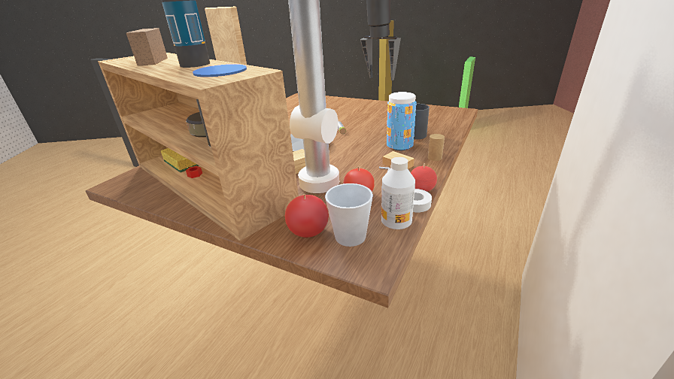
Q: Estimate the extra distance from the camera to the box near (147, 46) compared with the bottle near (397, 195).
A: 9.3 cm
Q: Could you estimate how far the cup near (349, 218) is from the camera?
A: 56.0 cm
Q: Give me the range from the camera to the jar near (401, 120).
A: 90.1 cm
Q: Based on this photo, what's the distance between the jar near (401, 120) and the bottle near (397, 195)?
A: 36.5 cm
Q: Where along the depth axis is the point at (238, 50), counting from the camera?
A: 180.2 cm
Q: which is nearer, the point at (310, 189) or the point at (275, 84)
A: the point at (275, 84)
